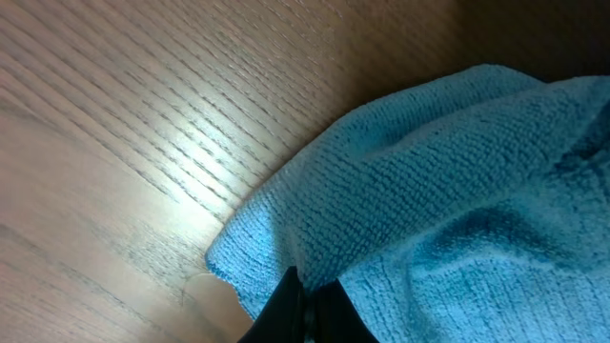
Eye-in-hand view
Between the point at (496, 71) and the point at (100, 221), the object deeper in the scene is the point at (100, 221).
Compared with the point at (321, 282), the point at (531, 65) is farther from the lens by four centimetres.
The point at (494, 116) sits eleven centimetres from the camera.
